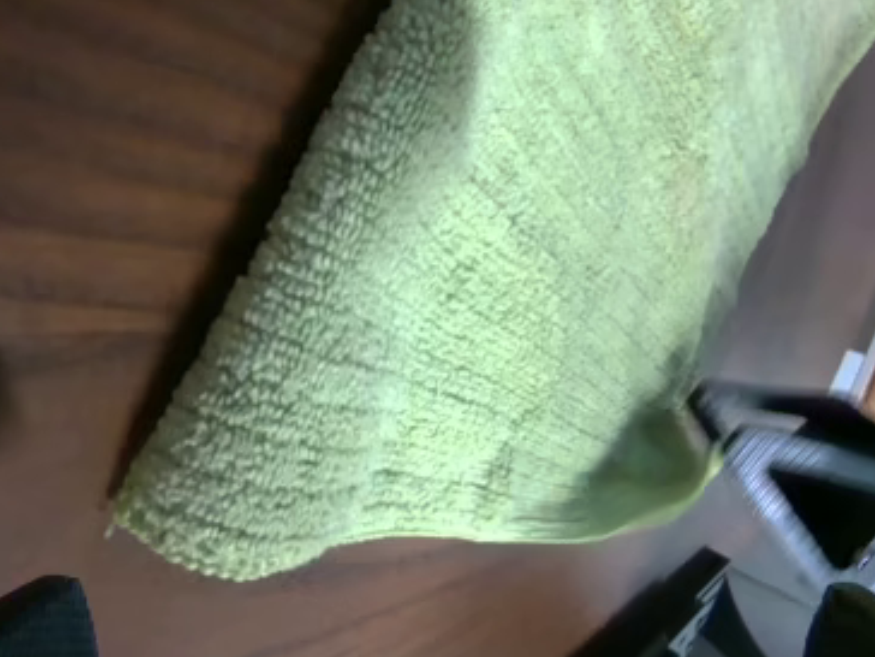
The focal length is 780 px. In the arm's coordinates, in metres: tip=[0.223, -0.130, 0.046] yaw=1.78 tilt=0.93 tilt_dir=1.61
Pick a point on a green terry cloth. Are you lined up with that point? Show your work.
Green terry cloth: at (431, 388)
Spot straight below the gripper: (130, 416)
Gap right in the image ~ 0.067 m
Gap up in the image ~ -0.030 m, ignoring height (the point only appears above the landing spot because of the viewpoint)
Image right, in the arm's axes = (cos(yaw), sin(yaw)) = (cos(1.78), sin(1.78)) = (-0.208, 0.978)
Image up, in the arm's axes = (-sin(yaw), cos(yaw)) = (-0.978, -0.208)
Move = gap right * image right + gap up * image up = 0.067 * (-0.208, 0.978) + (-0.030) * (-0.978, -0.208) = (0.015, 0.072) m
New position = tip + move = (0.223, -0.130) + (0.015, 0.072) = (0.238, -0.058) m
Length of the move = sqrt(0.015**2 + 0.072**2) = 0.074 m
Lined up (within 0.02 m)? 0.074 >= 0.02, so no
